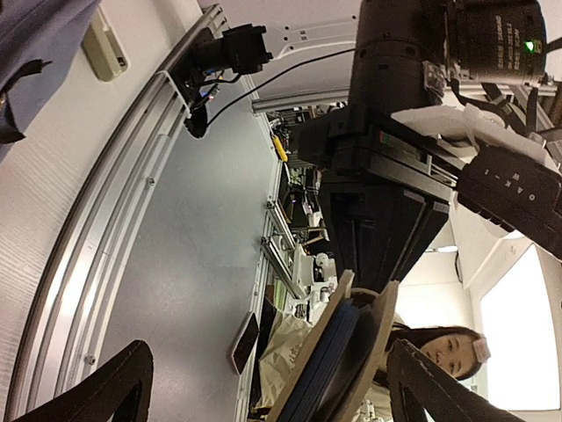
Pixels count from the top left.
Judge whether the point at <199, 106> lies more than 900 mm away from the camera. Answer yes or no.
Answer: No.
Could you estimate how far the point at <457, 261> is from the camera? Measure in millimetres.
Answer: Approx. 4383 mm.
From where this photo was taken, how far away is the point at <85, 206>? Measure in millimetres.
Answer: Approx. 283 mm.
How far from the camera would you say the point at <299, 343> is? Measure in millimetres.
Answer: Approx. 969 mm.
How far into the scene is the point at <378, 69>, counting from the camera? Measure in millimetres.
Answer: Approx. 143 mm.
